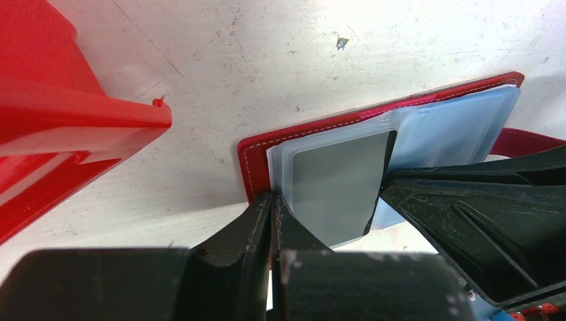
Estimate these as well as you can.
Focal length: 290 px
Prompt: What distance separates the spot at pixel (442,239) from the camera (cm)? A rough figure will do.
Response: 15 centimeters.

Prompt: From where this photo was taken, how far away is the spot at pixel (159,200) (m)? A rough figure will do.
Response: 0.13 meters.

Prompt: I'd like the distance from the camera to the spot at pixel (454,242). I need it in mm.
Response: 151 millimeters.

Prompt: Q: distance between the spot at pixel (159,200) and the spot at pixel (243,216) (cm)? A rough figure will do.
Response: 5 centimeters.

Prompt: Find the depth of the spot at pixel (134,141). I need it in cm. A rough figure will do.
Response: 7 centimeters.

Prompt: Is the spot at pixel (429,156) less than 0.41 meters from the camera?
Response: Yes.

